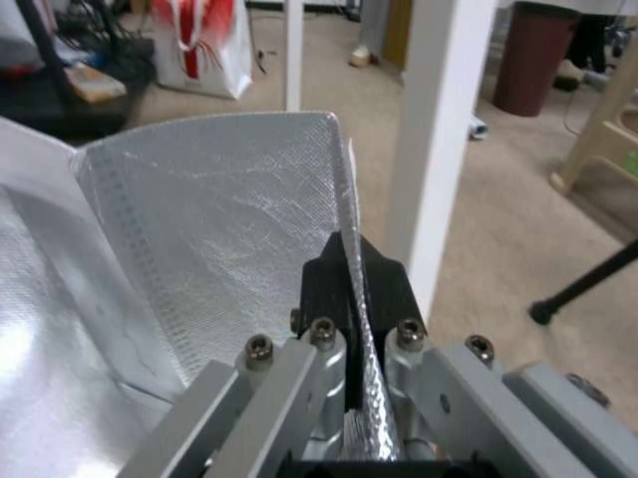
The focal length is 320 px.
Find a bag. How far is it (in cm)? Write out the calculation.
Position in the image: (203, 40)
Endpoints: (155, 49), (250, 49)
Span in the image = 250 - 155 = 95 px
True span ~ 31.7 cm
Distance = focal length * true span / span in the image = 320 * 31.7 / 95 = 106.8 cm
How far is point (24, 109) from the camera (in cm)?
73.7
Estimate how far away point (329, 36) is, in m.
2.05
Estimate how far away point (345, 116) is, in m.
1.07
